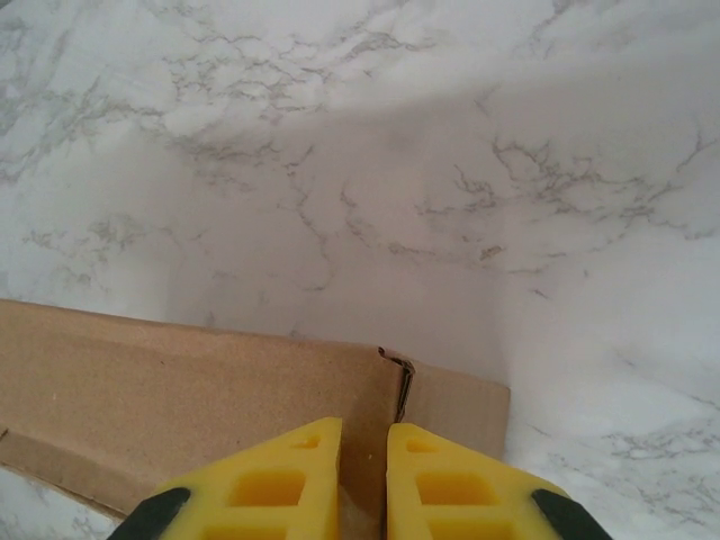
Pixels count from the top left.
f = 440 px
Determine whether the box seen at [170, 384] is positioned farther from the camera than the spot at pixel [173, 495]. Yes
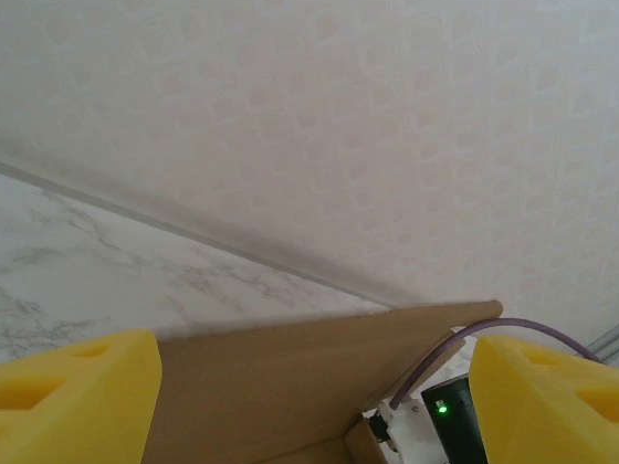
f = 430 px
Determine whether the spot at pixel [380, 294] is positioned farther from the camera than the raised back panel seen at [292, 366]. Yes
